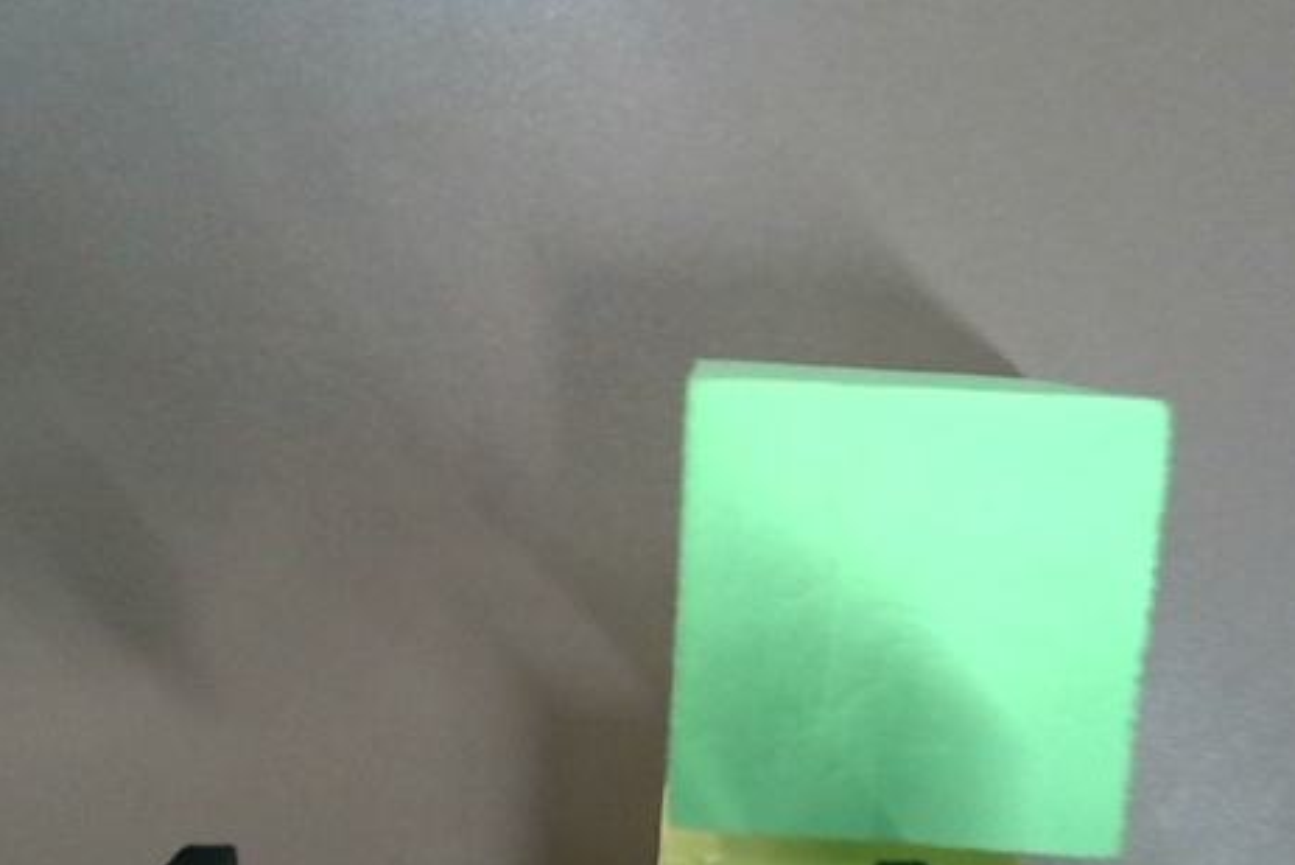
### Does the width of the green block at 918,552 fall short of 100 mm?
(1) No
(2) Yes
(2)

### Please say which way the green block at 918,552 must be moved horizontally for it to be centred in this photo.
(1) left
(2) right
(1)

